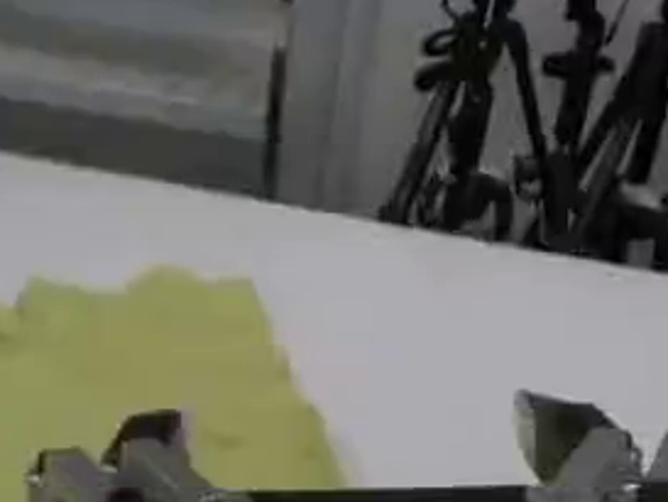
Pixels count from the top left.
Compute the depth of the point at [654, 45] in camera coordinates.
113.6 cm.

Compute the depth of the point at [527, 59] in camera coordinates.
117.8 cm.

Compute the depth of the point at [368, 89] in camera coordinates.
156.9 cm.

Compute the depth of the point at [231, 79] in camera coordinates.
125.6 cm.

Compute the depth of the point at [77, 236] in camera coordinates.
56.6 cm.

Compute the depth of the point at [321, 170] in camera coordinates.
151.3 cm.

